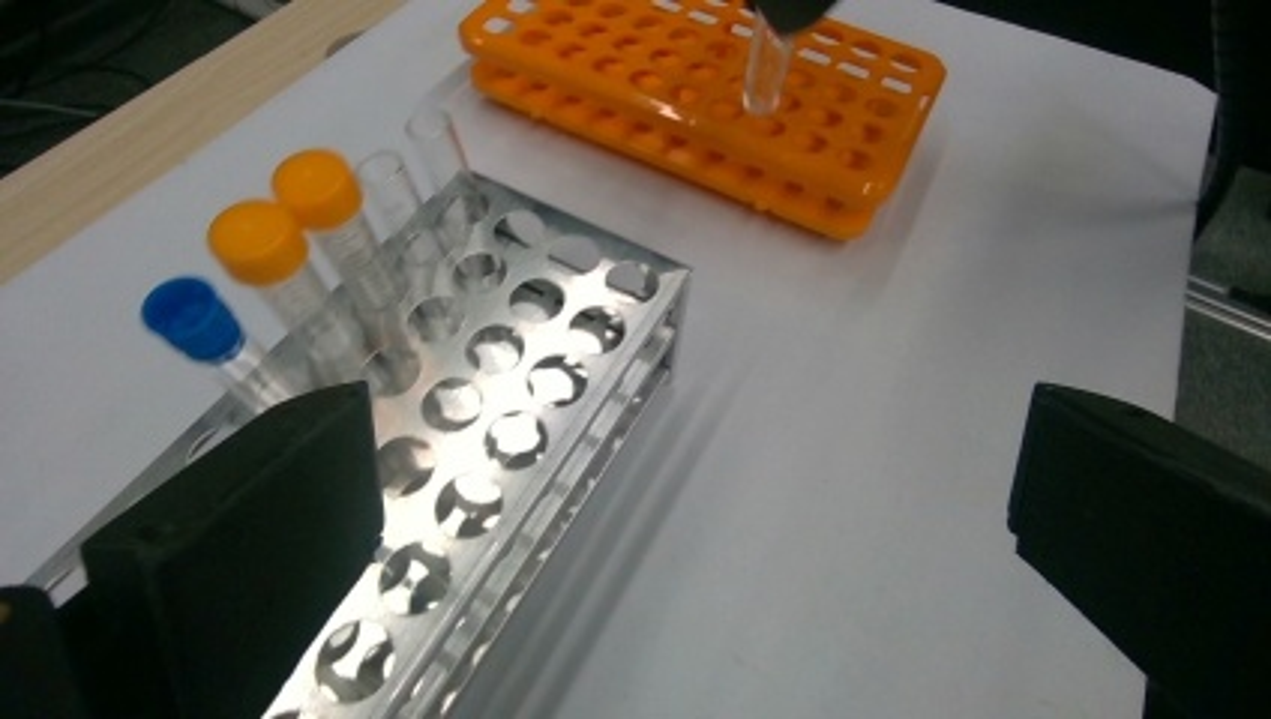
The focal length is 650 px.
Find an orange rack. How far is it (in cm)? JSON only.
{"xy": [616, 67], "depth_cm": 34.0}
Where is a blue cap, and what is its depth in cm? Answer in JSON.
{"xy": [187, 316], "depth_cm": 15.0}
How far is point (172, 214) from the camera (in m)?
0.33
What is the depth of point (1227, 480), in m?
0.06
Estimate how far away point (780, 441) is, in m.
0.28
